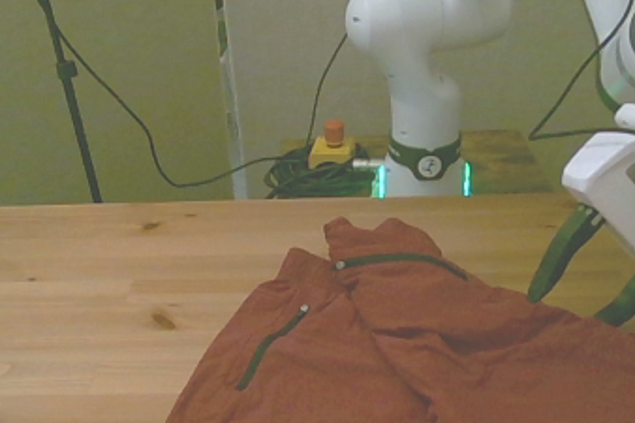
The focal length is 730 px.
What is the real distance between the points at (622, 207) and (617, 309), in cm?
11.0
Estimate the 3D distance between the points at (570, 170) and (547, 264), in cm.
8.9
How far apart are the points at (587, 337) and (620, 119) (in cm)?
21.2
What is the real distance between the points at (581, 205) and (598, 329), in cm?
12.9
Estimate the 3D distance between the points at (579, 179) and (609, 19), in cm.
24.7
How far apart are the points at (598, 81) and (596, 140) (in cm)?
17.1
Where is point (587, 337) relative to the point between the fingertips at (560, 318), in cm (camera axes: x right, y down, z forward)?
3.1, 2.0, 1.6
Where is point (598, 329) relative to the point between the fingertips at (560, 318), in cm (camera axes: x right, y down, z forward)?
4.0, 1.2, 1.1
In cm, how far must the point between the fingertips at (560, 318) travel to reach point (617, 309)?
5.9
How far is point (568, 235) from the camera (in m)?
0.677
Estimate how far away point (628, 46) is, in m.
0.678
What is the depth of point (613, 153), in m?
0.637
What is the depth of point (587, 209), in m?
0.667
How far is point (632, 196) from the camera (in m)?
0.661
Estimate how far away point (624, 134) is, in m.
0.644
